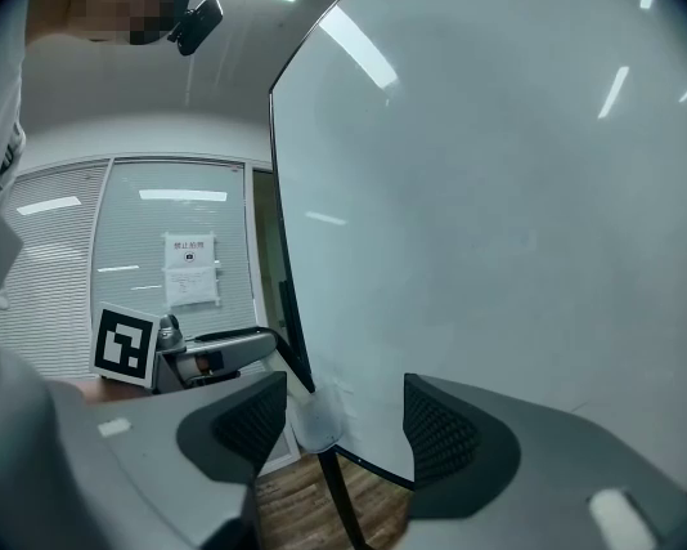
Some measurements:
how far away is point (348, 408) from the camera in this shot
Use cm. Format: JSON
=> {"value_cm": 24.9}
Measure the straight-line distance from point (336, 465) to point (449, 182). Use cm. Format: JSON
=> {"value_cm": 50.3}
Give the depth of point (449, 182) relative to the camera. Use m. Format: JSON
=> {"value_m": 0.142}
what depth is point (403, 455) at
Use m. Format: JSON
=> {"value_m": 0.180}
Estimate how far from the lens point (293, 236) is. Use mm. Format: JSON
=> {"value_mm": 330}
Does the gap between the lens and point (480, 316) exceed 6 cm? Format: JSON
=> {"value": true}
